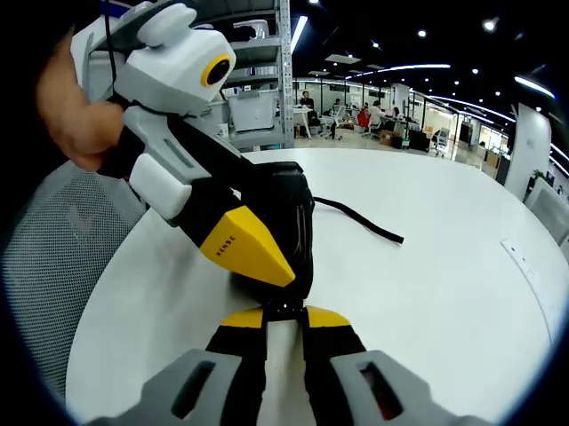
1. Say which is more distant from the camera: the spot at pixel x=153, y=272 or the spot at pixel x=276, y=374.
The spot at pixel x=153, y=272
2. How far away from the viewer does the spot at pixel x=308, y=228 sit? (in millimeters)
111 mm
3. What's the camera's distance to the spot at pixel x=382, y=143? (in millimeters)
3796 mm
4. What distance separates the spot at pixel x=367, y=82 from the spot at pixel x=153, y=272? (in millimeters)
6749 mm
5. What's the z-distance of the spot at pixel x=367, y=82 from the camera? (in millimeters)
4448 mm
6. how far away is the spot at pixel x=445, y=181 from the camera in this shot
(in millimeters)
331 mm
